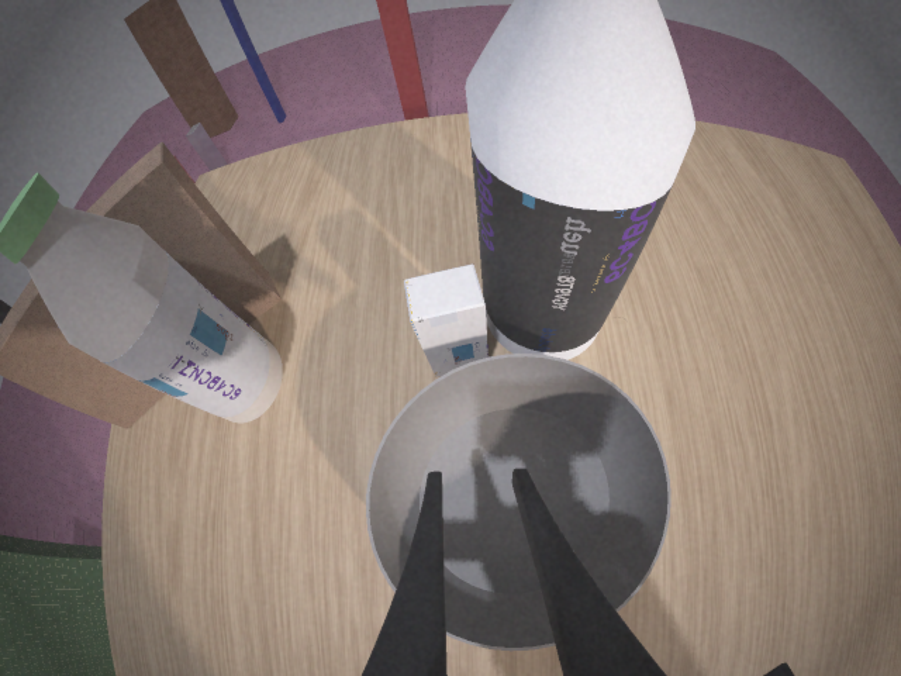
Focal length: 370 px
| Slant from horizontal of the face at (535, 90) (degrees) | 60 |
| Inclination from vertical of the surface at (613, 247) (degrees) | 0 |
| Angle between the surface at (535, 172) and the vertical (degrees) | 0 |
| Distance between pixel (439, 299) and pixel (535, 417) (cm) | 8.0 |
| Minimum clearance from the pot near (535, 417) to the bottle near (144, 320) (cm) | 8.8 |
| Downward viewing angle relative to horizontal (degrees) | 65 |
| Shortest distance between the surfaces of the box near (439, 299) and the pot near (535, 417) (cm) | 1.3 |
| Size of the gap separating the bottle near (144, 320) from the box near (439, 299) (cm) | 9.1 |
